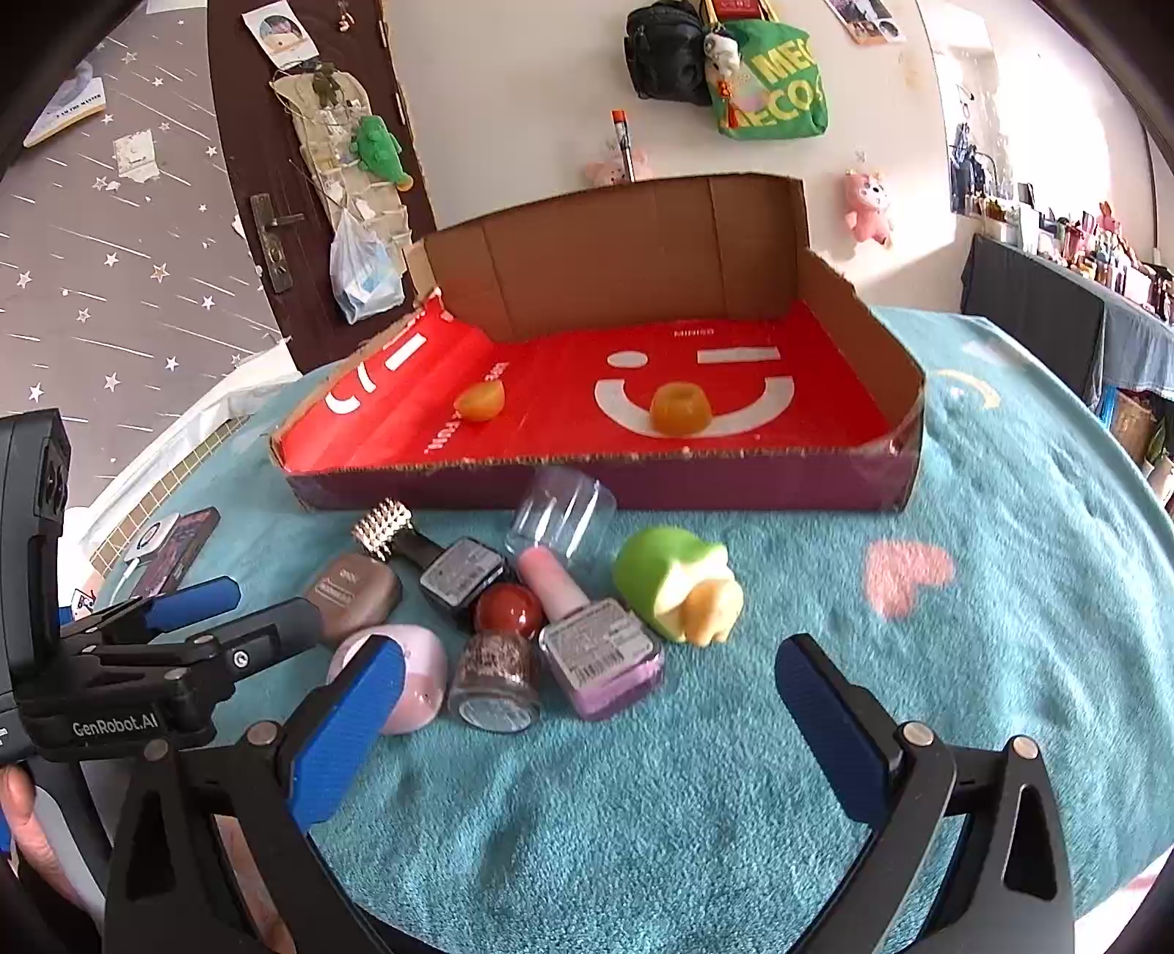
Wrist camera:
- Down or up in the picture: which way must the cardboard tray at (548, 286) go to end up at the green toy at (674, 577)?
- Down
- Would getting the green toy at (674, 577) to the cardboard tray at (548, 286) involve moving it closer to the camera or farther from the camera?
- Farther
- Quick one: the green toy at (674, 577) narrower than 3 inches? Yes or no?
- Yes
